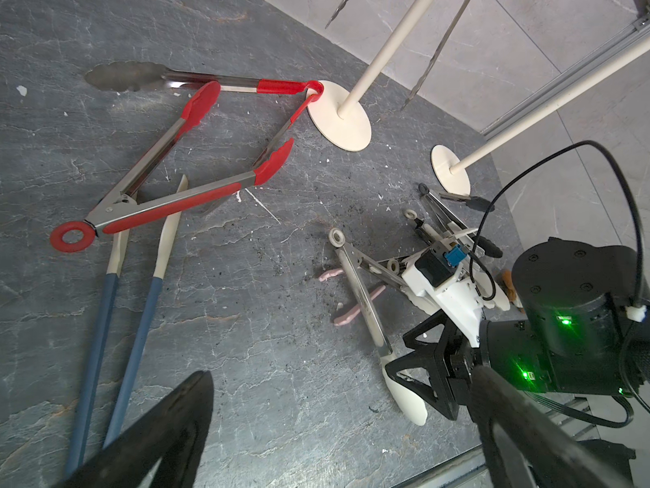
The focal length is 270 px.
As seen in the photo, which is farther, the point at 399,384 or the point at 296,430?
the point at 399,384

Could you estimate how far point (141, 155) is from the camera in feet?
0.98

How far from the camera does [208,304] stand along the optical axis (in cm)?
28.7

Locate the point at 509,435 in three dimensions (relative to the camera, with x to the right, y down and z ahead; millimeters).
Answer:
(50, 49, 73)

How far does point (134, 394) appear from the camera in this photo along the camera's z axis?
0.791 ft

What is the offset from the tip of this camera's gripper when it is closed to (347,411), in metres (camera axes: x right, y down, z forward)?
(0.021, 0.135, 0.227)

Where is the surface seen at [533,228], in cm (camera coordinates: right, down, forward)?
(60.1, -4.2, 74.4)

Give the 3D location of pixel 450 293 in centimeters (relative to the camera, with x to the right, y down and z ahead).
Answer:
(12.0, 4.3, 25.3)

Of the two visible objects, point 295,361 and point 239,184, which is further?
point 295,361

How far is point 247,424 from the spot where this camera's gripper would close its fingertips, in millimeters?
223

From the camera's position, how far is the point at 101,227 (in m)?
0.22

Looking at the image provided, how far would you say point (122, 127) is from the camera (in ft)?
0.98

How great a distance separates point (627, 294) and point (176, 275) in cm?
35.7

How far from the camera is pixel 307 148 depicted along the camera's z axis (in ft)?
1.38

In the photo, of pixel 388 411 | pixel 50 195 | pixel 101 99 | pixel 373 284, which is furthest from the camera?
pixel 373 284

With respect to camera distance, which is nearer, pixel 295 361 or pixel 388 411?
pixel 295 361

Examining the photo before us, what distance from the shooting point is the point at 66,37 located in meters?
0.30

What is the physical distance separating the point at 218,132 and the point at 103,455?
348 millimetres

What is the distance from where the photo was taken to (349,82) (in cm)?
53.6

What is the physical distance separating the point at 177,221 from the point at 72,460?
18.5 centimetres

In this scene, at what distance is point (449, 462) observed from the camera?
1.224 ft

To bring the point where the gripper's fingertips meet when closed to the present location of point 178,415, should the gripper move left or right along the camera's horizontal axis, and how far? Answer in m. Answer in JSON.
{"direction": "left", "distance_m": 0.047}

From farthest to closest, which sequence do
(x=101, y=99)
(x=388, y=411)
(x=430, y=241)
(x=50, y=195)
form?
(x=430, y=241) → (x=388, y=411) → (x=101, y=99) → (x=50, y=195)

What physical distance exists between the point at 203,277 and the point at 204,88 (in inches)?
8.26

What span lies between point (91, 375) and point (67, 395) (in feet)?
0.07

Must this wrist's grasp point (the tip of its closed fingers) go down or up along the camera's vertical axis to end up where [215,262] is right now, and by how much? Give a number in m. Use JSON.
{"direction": "up", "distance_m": 0.029}

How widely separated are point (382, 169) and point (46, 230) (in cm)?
44.2
